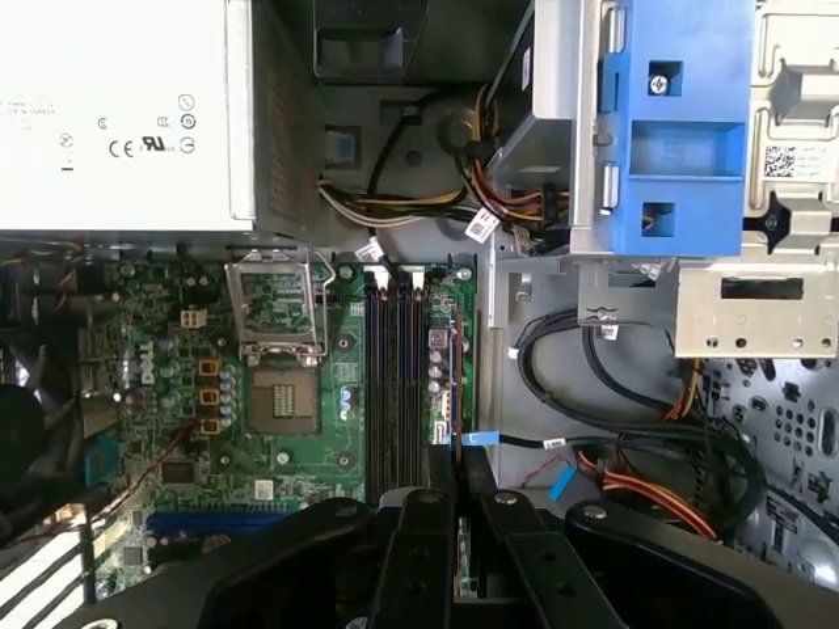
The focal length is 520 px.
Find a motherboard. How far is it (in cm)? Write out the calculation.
Location: (269, 389)
Endpoints: (101, 429), (473, 408)
Apparent size = sqrt((473 - 101)^2 + (429 - 408)^2) = 373 px
Actual size ≈ 23.2 cm
Depth = focal length * actual size / apparent size = 520 * 23.2 / 373 = 32.3 cm
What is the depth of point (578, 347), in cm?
34.1
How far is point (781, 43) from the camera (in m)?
0.170
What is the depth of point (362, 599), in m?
0.109
